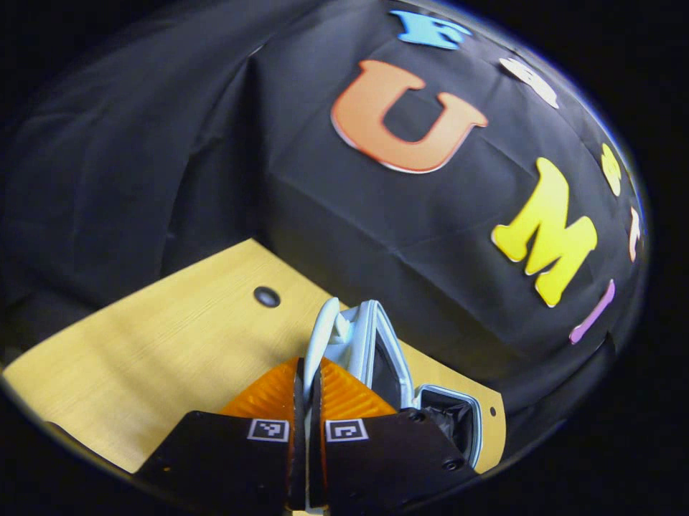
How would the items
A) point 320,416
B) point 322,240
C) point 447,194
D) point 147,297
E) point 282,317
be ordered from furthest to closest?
1. point 322,240
2. point 447,194
3. point 282,317
4. point 147,297
5. point 320,416

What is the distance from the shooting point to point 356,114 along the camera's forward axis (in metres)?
0.39

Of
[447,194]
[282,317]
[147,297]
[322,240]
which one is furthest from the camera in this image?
[322,240]

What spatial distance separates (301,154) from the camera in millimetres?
421

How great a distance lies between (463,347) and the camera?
1.612 ft

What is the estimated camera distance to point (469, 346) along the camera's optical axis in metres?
0.49

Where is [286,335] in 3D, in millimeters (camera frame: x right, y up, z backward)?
(-87, -137, -326)

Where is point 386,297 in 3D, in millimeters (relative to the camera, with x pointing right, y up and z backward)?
(93, -96, -489)

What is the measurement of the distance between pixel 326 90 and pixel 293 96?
0.07 meters

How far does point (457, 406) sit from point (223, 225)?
2.361 ft

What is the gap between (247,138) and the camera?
417 mm

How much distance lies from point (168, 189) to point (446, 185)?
0.63 metres

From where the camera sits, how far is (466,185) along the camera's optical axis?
39.2 centimetres

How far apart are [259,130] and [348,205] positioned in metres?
0.28

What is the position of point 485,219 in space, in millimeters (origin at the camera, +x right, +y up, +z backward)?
(290, 88, -400)

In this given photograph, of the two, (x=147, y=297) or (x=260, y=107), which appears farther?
(x=260, y=107)

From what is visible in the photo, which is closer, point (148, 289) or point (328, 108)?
point (148, 289)

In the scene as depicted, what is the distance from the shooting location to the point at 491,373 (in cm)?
50.7

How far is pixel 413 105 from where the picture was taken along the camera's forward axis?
1.203 feet

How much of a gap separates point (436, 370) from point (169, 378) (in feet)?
1.83

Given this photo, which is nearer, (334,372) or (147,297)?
(334,372)

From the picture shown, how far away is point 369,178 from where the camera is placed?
420mm

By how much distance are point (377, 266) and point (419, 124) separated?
35.1cm
